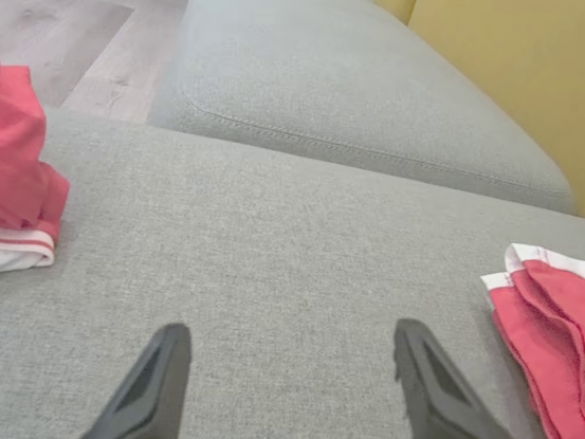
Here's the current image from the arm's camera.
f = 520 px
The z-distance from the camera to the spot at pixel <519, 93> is 95.7 cm.
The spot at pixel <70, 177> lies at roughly 31.0 cm from the camera.
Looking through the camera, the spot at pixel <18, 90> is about 26.2 cm away.
